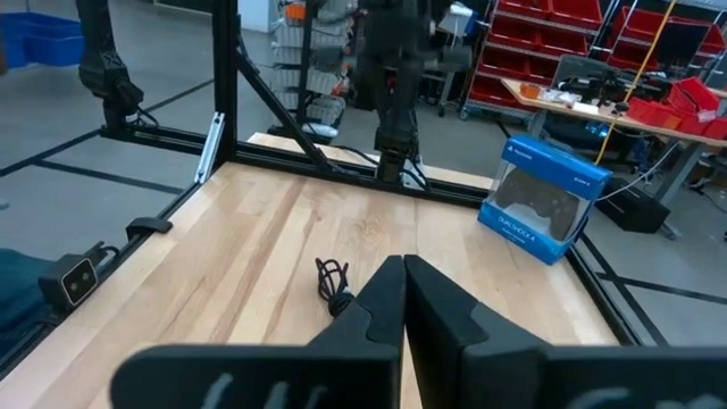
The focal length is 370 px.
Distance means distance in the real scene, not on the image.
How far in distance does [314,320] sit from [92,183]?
2202mm

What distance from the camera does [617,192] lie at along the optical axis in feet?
9.11

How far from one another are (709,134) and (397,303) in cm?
309.3

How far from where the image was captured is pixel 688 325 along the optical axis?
6.056 ft

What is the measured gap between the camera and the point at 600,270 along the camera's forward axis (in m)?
2.13

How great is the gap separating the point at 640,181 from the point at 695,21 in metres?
1.64

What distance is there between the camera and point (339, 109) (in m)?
3.04

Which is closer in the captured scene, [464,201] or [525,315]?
[525,315]

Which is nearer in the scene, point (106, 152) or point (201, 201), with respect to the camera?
point (201, 201)

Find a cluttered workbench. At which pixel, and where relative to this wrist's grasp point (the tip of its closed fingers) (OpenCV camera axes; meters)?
[615, 108], offset (1.674, -0.665, 2.298)

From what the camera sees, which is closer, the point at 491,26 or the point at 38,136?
the point at 38,136

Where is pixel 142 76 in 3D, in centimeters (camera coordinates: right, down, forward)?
(-222.5, -130.1, 365.0)

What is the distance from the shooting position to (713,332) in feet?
6.02

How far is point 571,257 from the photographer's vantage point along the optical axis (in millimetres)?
686

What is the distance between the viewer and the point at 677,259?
2394 mm

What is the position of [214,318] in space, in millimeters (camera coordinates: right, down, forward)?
(-184, 140, 449)

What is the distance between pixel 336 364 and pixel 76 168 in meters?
2.75

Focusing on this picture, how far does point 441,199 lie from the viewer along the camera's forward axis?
80.2 cm
